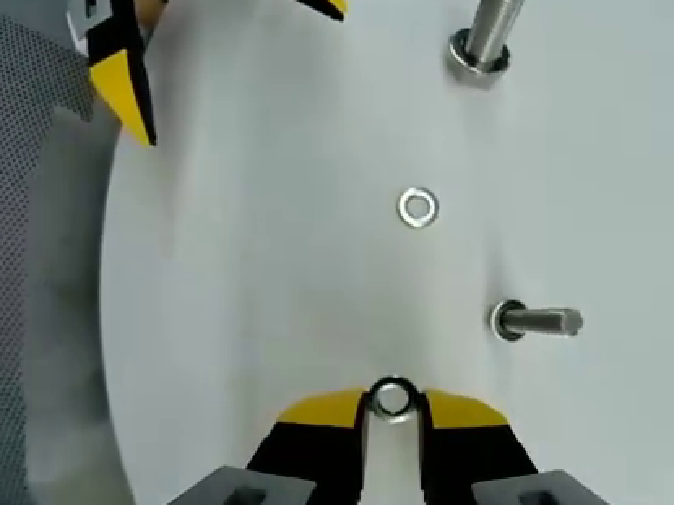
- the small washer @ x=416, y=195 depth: 16 centimeters
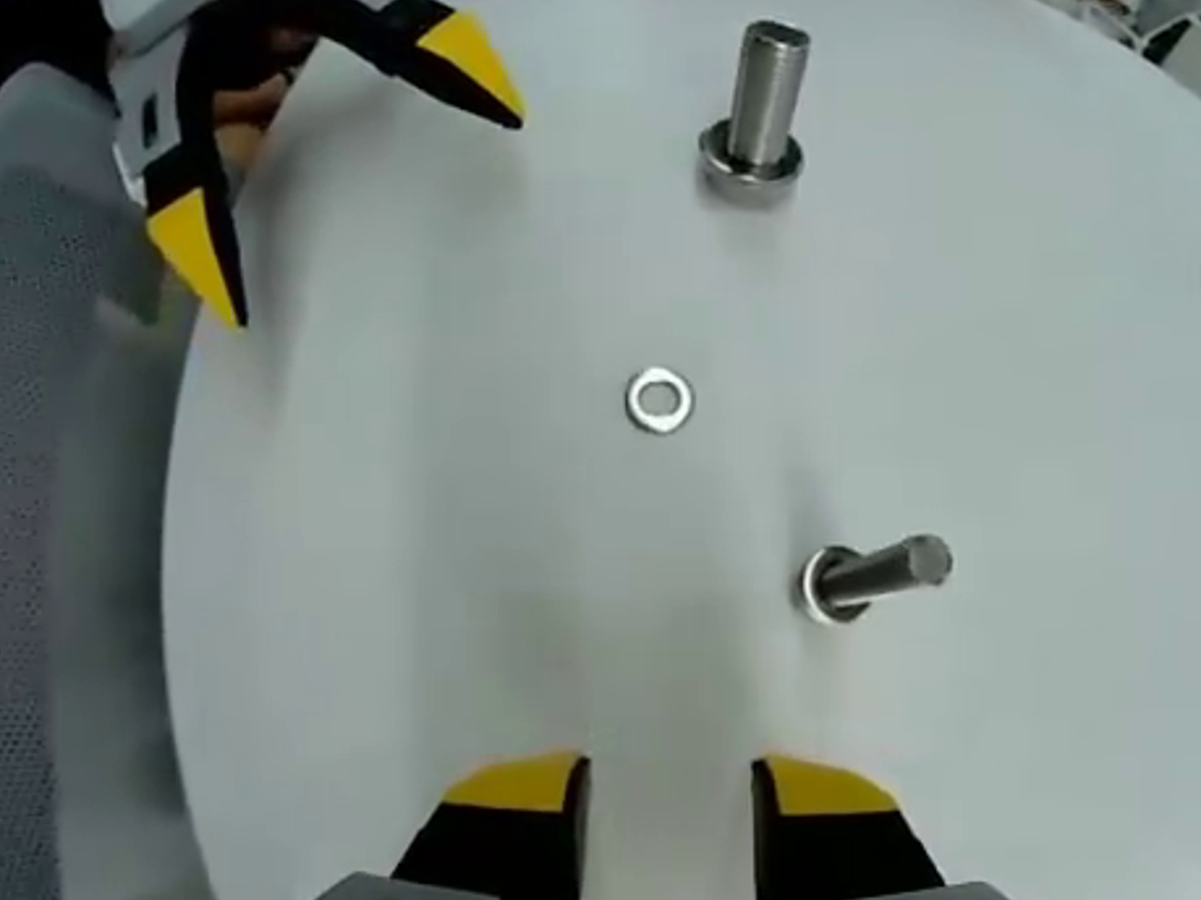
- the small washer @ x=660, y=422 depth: 15 centimeters
